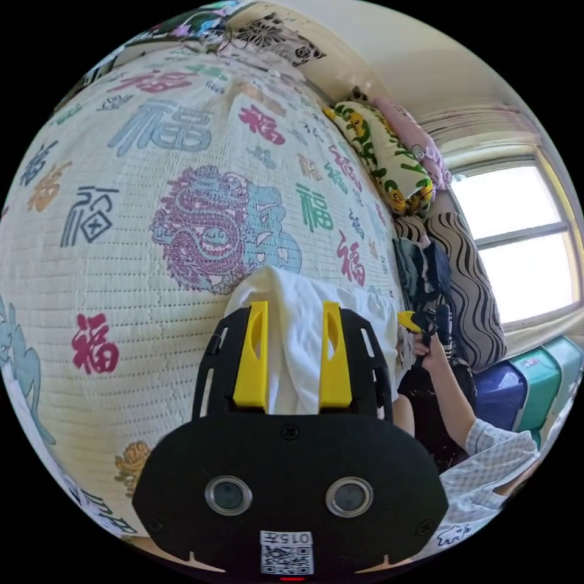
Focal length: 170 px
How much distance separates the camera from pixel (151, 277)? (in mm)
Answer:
103 mm.
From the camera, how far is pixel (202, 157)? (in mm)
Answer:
The depth is 139 mm.
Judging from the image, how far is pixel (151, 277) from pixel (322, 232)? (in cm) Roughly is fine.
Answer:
Around 24 cm.
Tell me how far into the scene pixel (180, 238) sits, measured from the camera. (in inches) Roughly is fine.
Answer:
About 5 in.
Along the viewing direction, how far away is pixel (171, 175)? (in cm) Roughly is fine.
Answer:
Its depth is about 12 cm.
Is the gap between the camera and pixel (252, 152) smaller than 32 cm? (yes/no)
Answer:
Yes
